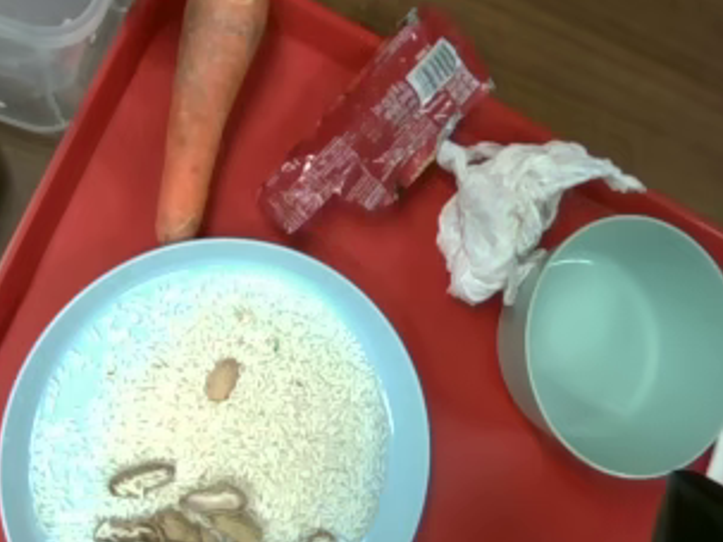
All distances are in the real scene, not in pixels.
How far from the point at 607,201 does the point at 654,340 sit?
7.6cm

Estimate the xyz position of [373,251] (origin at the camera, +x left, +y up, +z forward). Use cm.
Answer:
(-0.5, 1.0, 37.8)

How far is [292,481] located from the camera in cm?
34.9

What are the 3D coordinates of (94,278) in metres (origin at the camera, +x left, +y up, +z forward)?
(0.117, -0.003, 0.330)

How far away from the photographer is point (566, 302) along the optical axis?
16.19 inches

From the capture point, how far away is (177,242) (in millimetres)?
331

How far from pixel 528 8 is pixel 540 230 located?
0.437 feet

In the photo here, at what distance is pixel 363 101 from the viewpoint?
1.169 feet

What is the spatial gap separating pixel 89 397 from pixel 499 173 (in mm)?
212

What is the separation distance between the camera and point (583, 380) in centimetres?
41.2

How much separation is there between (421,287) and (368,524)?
113mm

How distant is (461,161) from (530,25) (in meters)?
0.11

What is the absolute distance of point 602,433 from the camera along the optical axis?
15.87 inches

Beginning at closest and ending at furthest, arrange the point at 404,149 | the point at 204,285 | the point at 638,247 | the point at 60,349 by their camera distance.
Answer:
1. the point at 60,349
2. the point at 204,285
3. the point at 404,149
4. the point at 638,247

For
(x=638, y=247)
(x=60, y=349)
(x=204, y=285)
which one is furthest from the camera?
(x=638, y=247)

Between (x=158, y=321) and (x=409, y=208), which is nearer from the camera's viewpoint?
(x=158, y=321)

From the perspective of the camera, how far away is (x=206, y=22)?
323 mm

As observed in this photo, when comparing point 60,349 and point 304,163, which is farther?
point 304,163

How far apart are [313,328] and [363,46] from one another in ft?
0.45

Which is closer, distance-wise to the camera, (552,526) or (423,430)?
(423,430)

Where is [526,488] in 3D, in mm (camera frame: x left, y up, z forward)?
(-80, -107, 397)

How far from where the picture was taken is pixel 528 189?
373 millimetres

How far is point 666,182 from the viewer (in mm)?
447
